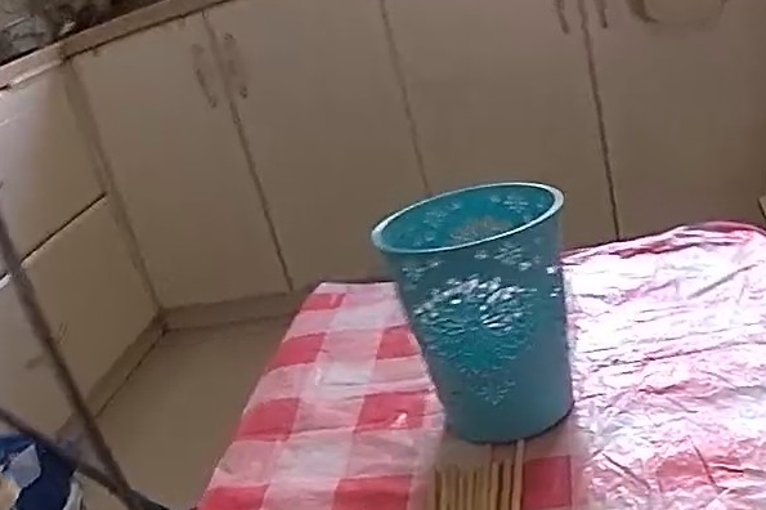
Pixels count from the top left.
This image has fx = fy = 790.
Could a parallel gripper set to 3.3 inches close around the basket at (473, 259)? no
What's the distance from my viewpoint to the basket at (473, 259)? Answer in a sentence. The photo places the basket at (473, 259) at a depth of 19.4 inches.
how long is the basket at (473, 259) actually, not in the image
Answer in a sentence. The maximum extent of the basket at (473, 259) is roughly 7.6 inches.
